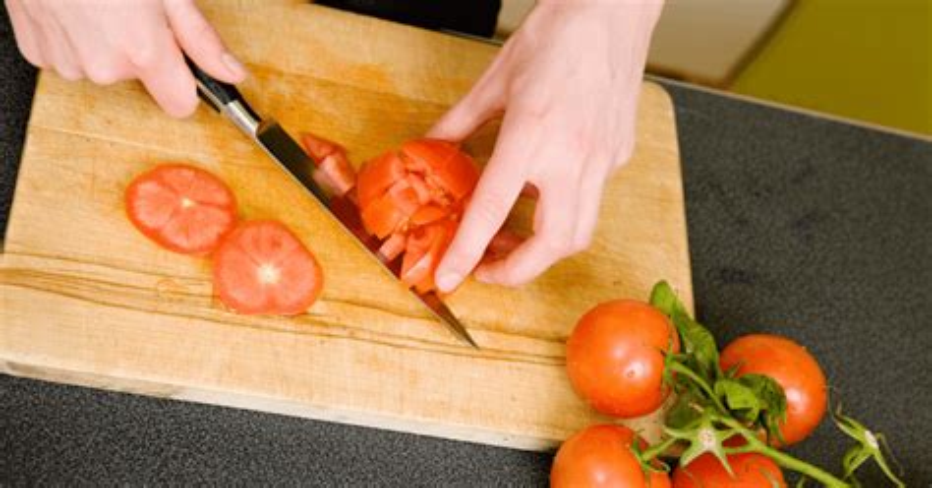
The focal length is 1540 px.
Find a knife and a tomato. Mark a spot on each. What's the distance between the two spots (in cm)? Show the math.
Knife: at (305, 180), depth ≈ 76.8 cm
Tomato: at (415, 203), depth ≈ 75.3 cm
Offset in the image plane ≈ 5.7 cm
Depth offset = 76.8 - 75.3 = 1.5 cm
Distance = √(offset in the image plane² + depth offset²) = √(5.7² + 1.5²) = 5.9 cm
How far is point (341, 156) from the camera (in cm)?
78.8
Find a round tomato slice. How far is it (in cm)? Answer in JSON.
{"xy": [181, 207], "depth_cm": 74.0}
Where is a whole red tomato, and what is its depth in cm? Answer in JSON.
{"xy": [620, 357], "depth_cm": 72.9}
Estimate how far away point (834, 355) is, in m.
0.88
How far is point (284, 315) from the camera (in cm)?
74.2
